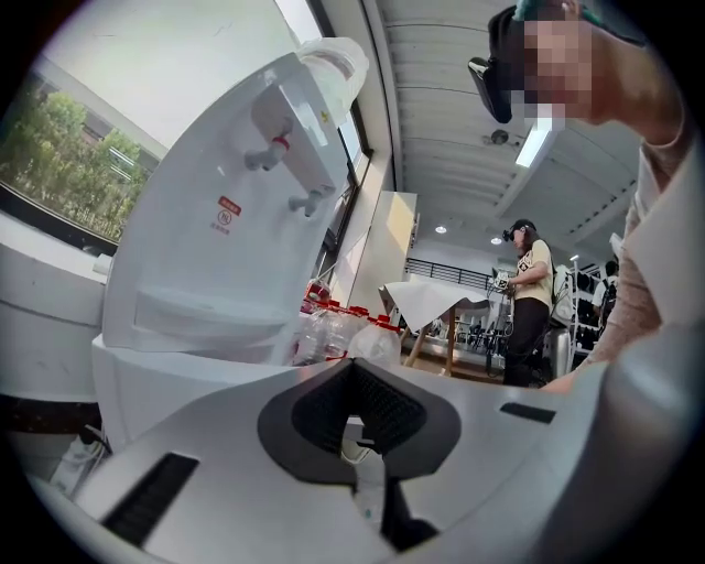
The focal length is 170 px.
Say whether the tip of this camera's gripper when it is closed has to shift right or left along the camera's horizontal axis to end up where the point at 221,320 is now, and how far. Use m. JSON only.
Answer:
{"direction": "left", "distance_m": 0.142}

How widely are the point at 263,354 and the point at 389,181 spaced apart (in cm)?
250.8

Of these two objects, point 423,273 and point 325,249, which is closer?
point 325,249

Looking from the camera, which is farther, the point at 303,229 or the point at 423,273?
the point at 423,273

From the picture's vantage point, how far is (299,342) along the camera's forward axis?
815mm

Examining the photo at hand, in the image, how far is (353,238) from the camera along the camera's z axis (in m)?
1.646

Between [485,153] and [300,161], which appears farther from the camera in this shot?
[485,153]

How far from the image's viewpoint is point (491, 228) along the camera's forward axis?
9.418 feet

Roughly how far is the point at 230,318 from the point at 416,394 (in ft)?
0.602

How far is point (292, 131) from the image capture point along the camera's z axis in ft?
0.661

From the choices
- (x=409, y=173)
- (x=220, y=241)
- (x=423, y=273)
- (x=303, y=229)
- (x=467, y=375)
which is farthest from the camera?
(x=423, y=273)

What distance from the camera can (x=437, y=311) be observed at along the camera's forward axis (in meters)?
0.665

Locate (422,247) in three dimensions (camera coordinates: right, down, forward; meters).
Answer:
(1.954, -0.864, 4.350)

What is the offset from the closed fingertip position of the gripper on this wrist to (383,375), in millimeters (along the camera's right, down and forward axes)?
(10, -1, -27)

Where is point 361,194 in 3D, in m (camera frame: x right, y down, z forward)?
(0.119, -0.947, 1.758)

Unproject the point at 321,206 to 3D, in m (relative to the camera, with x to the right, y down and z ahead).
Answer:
(-0.065, -0.157, 0.344)

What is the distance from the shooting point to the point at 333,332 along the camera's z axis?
2.947ft

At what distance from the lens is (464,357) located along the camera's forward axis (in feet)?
6.453

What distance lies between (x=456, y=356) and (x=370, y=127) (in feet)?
10.519

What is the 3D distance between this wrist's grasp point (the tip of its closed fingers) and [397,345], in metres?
0.745

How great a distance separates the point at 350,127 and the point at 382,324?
2.092 metres

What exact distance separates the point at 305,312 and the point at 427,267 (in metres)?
4.429

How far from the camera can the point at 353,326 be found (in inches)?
36.81

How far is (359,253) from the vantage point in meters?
1.594

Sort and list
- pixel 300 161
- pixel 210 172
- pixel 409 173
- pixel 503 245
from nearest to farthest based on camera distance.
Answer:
pixel 210 172
pixel 300 161
pixel 409 173
pixel 503 245

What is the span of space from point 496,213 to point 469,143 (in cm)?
158.6

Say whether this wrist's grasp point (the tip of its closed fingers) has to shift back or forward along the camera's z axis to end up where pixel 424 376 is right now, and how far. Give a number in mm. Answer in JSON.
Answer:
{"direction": "back", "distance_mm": 34}
